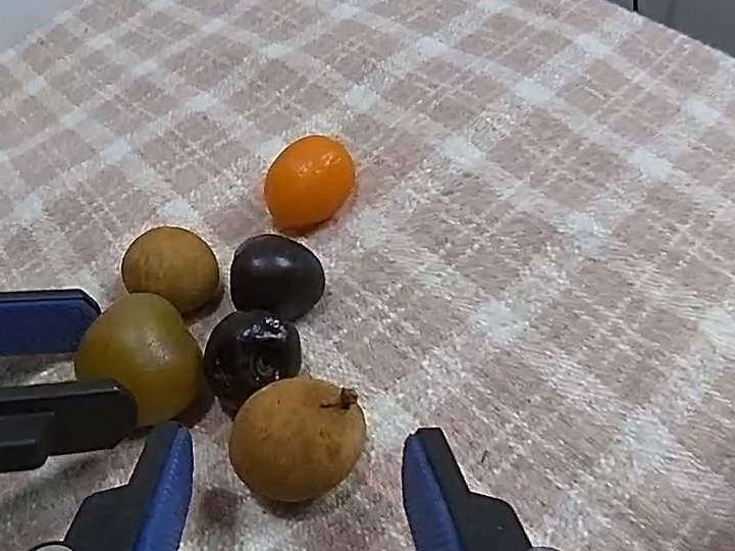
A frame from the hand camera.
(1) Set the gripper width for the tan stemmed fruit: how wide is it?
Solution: 3.1 cm
